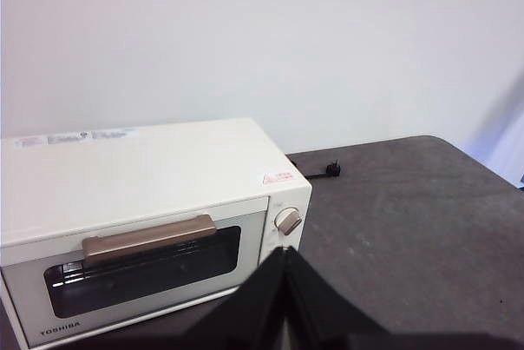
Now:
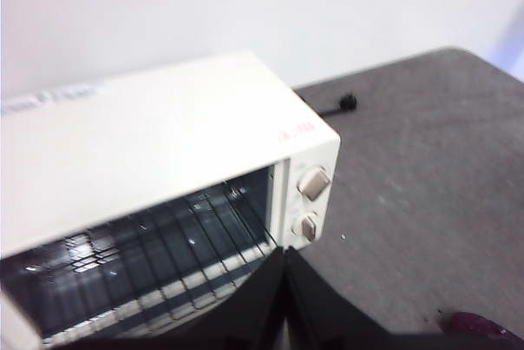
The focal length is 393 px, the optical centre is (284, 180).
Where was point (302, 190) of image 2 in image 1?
[278, 225]
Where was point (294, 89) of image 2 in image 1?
[287, 154]
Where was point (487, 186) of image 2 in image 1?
[445, 250]
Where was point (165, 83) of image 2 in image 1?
[180, 133]
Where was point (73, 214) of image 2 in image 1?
[98, 215]
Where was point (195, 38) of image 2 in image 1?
[209, 104]
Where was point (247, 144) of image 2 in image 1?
[237, 182]
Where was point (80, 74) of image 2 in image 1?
[110, 122]
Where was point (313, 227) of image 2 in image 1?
hidden
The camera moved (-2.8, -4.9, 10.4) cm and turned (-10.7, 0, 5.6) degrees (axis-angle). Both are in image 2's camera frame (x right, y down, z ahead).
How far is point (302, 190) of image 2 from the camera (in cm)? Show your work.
Same point in image 1: (278, 225)
Lens distortion: small
Corrected for the turn = (278, 225) rotated by (10.7, 0, -5.6) degrees = (279, 152)
Disparity in y = 152 − 190 = -38 px
Pixels from centre = 152 − 180 = -28 px
Depth = (focal length × move down − pixels from centre × move ahead) ÷ disparity = (393 × (-4.9) − (-28) × 10.4) ÷ (-38) = (-1925.7 − (-291.2)) ÷ (-38) = -1634.5 ÷ (-38) = 43.0 cm
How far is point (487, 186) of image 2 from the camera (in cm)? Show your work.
Same point in image 1: (445, 250)
Lens distortion: small
Corrected for the turn = (445, 250) rotated by (10.7, 0, -5.6) degrees = (446, 160)
Disparity in x = 446 − 487 = -41 px
Pixels from centre = 446 − 284 = 162 px
Depth = (focal length × move right − pixels from centre × move ahead) ÷ disparity = (393 × (-2.8) − 162 × 10.4) ÷ (-41) = (-1100.4 − 1684.8) ÷ (-41) = -2785.2 ÷ (-41) = 67.9 cm
